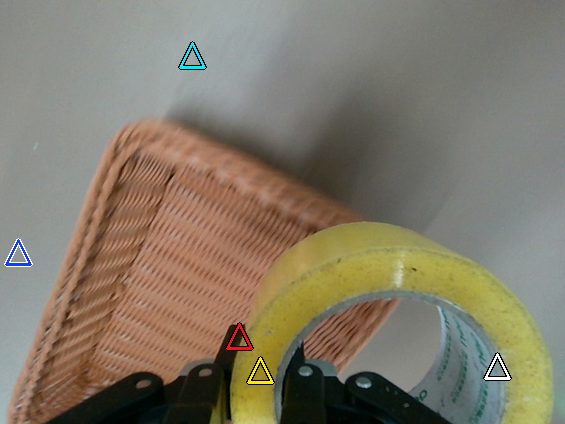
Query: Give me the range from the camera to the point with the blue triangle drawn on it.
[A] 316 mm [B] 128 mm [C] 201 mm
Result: [A]
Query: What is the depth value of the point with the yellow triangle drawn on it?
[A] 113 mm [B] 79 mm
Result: [A]
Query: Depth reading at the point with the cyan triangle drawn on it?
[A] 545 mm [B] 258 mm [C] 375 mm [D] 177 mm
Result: [B]
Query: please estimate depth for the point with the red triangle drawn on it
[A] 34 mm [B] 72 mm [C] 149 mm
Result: [C]
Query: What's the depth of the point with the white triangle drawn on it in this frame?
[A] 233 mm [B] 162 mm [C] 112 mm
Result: [C]
